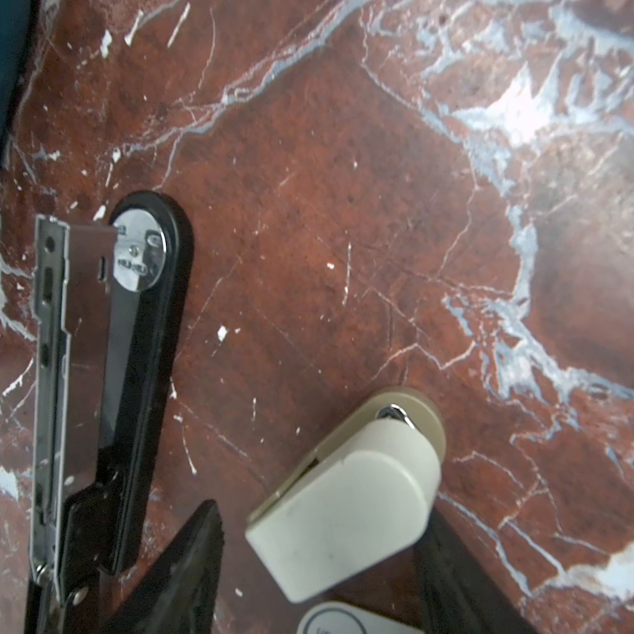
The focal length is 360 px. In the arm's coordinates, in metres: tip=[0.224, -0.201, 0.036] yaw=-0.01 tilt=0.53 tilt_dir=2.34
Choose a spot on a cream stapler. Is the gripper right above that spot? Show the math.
Cream stapler: at (346, 494)
Where the gripper would land: (314, 521)
Offset right in the image: about 0.012 m
Offset up in the image: about 0.014 m
Image right, in the arm's axes = (cos(yaw), sin(yaw)) = (cos(-0.01), sin(-0.01)) = (1.000, -0.010)
Image up, in the arm's axes = (-sin(yaw), cos(yaw)) = (0.010, 1.000)
Move = offset right * image right + offset up * image up = 0.012 * (1.000, -0.010) + 0.014 * (0.010, 1.000) = (0.012, 0.014) m
Goal = tip + move = (0.224, -0.201) + (0.012, 0.014) = (0.236, -0.187) m
Length of the move = sqrt(0.012^2 + 0.014^2) = 0.018 m
Lined up (within 0.02 m)? 0.018 < 0.02, so yes
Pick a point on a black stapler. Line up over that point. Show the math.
Black stapler: at (135, 357)
Where the gripper would land: (314, 521)
Offset right in the image: about -0.082 m
Offset up in the image: about 0.031 m
Image right, in the arm's axes = (cos(yaw), sin(yaw)) = (cos(-0.01), sin(-0.01)) = (1.000, -0.010)
Image up, in the arm's axes = (-sin(yaw), cos(yaw)) = (0.010, 1.000)
Move = offset right * image right + offset up * image up = -0.082 * (1.000, -0.010) + 0.031 * (0.010, 1.000) = (-0.082, 0.032) m
Goal = tip + move = (0.224, -0.201) + (-0.082, 0.032) = (0.142, -0.169) m
Length of the move = sqrt((-0.082)^2 + 0.032^2) = 0.088 m
Lined up to begin with (within 0.02 m)? 0.088 >= 0.02, so no
